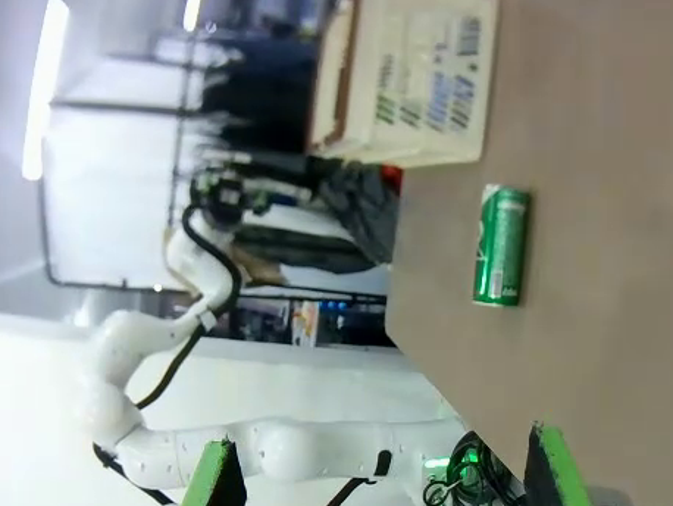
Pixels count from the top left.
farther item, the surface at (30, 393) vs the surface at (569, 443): surface at (30, 393)
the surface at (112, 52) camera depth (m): 2.00
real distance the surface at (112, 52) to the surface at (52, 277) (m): 0.95
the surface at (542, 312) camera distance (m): 0.53
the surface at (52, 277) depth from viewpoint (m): 2.06
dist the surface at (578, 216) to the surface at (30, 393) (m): 1.77
